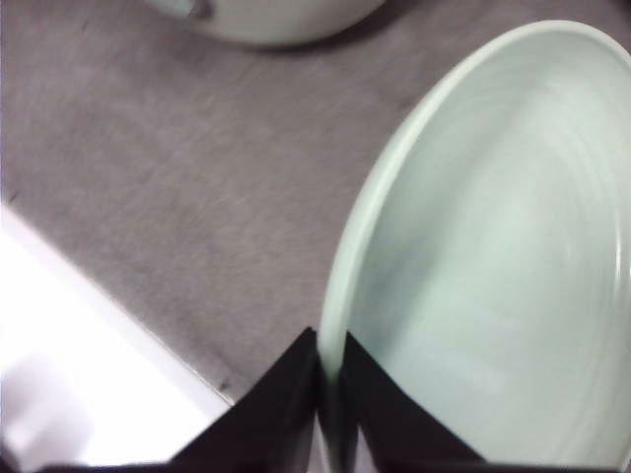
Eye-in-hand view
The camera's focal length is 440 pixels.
Ranking the surface at (501,66) and the surface at (146,92) by depth, the farther comes out as the surface at (146,92).
Between the surface at (591,387) and the surface at (317,221), the one closer to the camera is the surface at (591,387).
Looking through the camera, the surface at (85,180) is about 13.6 inches away.
As far as I can tell, the surface at (340,33) is 14.2 inches from the camera.
